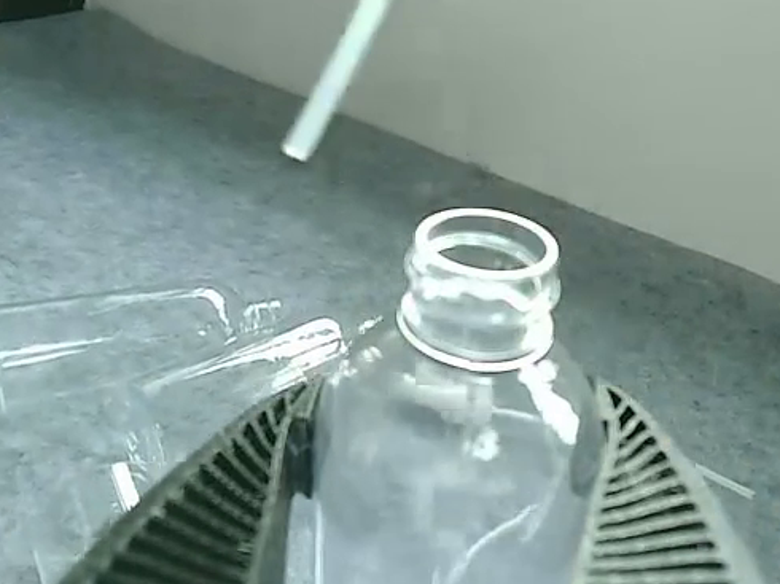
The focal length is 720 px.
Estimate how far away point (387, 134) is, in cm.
57.9
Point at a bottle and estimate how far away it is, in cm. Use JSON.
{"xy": [459, 444], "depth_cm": 9.6}
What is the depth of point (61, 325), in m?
0.32
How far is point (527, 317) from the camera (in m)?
0.10
